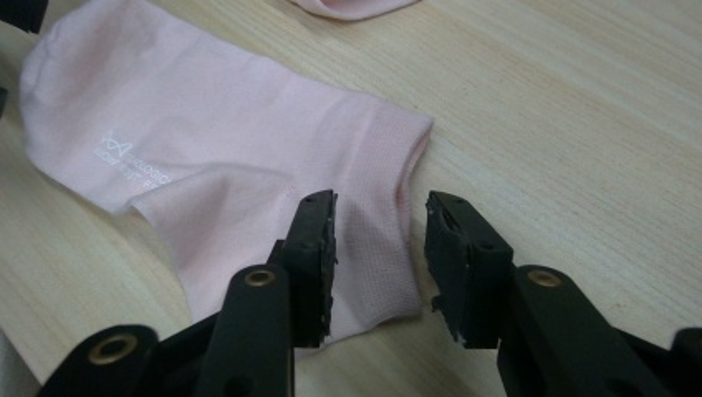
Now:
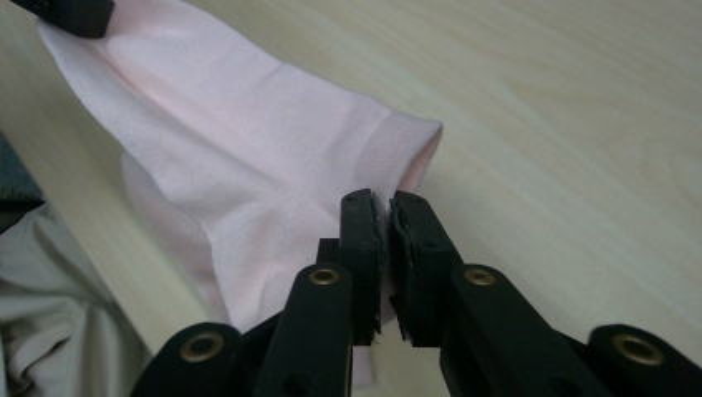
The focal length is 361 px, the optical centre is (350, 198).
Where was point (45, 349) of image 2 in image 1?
out of view
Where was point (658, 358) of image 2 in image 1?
on the gripper
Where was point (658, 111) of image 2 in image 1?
out of view
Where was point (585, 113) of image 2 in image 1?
out of view
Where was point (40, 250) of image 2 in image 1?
out of view
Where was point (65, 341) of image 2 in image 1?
out of view
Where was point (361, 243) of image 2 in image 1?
on the gripper
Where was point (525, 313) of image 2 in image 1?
on the gripper
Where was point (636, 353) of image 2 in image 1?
on the gripper
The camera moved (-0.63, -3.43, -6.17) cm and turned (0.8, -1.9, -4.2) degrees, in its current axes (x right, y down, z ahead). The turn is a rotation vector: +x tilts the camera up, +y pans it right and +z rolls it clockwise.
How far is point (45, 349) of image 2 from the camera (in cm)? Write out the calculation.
In image 1: out of view, so can't triangulate
Depth ≈ 23.2 cm
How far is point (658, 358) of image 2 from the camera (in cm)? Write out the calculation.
In image 1: it moves with the camera, so can't triangulate
Depth ≈ 5.3 cm
